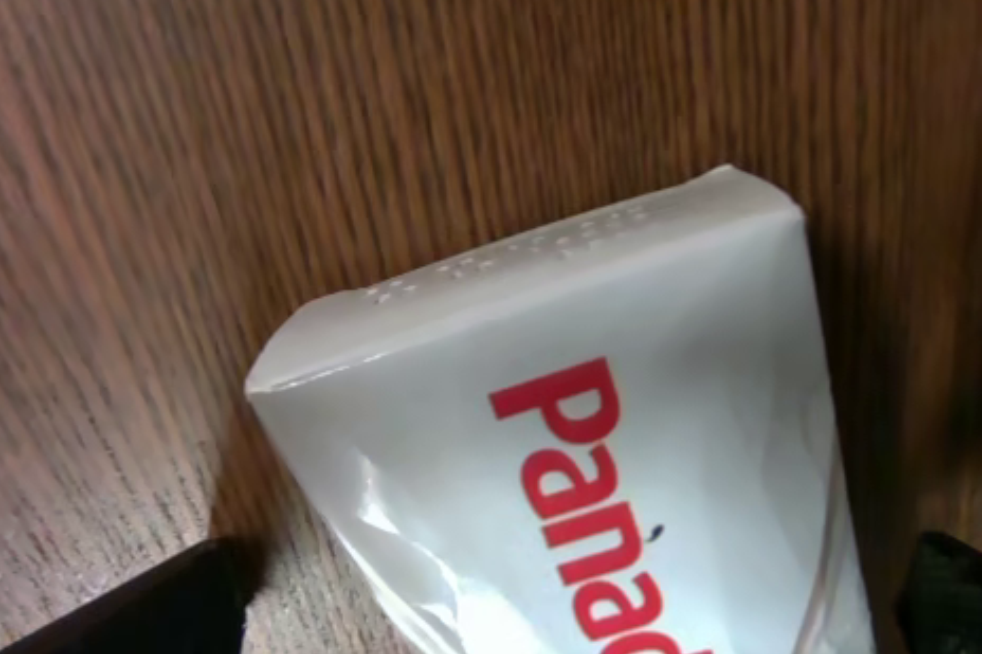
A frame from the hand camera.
Prompt: how far left right up down to get on the white box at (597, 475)
Response: 0.00 m right and 0.03 m up

Prompt: Checking: how far is the white box from my camera right now?
Response: 0.06 m

